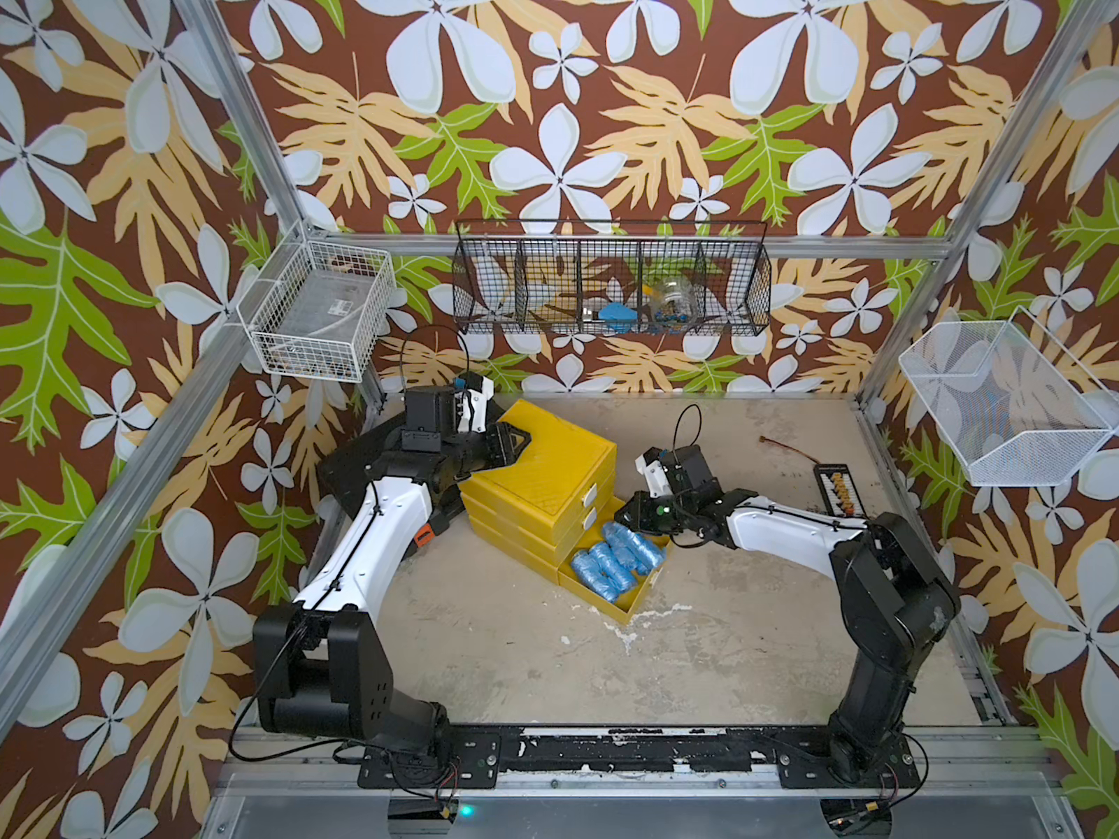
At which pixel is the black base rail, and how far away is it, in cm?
(705, 757), 76.7 cm
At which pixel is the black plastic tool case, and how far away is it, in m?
(446, 479), 0.641 m
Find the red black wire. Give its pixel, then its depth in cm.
(762, 438), 115.4 cm
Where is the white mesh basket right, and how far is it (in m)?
(973, 376), 0.913 m
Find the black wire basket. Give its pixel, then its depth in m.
(550, 275), 0.982 m
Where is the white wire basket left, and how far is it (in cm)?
(313, 306), 87.1 cm
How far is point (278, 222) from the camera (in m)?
0.899
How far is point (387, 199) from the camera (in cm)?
90.2
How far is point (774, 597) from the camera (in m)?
0.931
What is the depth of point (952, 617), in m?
0.514
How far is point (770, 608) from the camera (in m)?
0.910
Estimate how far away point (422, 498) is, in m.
0.576
